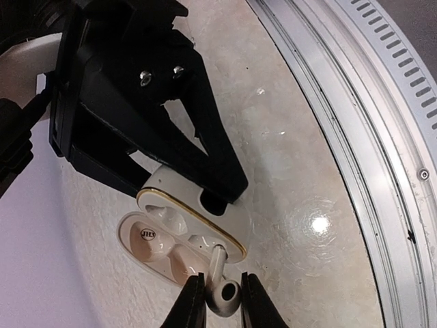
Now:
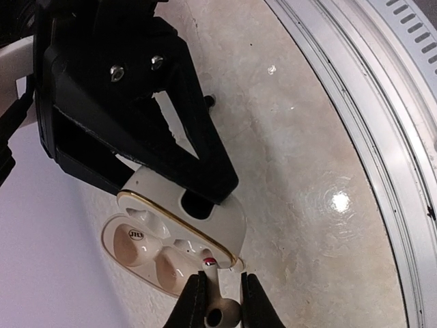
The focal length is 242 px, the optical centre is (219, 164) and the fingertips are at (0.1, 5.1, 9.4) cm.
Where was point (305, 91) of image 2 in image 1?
[296, 117]
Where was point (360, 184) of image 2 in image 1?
[344, 208]
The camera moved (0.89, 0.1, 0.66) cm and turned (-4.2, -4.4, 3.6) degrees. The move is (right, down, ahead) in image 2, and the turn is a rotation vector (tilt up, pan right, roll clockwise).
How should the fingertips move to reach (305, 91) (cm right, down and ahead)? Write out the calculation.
In image 1: (296, 117)
Lens distortion: too large to triangulate
Depth ≈ 22.1 cm
Right of the camera ≈ 8.5 cm
Down from the camera ≈ -7.2 cm
From the fingertips = (right, down, depth) − fingertips = (8.5, -7.2, 22.1) − (0.1, 5.1, 9.4) = (8.4, -12.3, 12.7) cm
Would the fingertips close on that exact spot? no
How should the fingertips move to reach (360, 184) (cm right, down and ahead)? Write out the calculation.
In image 1: (344, 208)
Lens distortion: too large to triangulate
Depth ≈ 19.5 cm
Right of the camera ≈ 13.0 cm
Down from the camera ≈ 1.8 cm
From the fingertips = (right, down, depth) − fingertips = (13.0, 1.8, 19.5) − (0.1, 5.1, 9.4) = (12.9, -3.3, 10.1) cm
Would the fingertips close on that exact spot? no
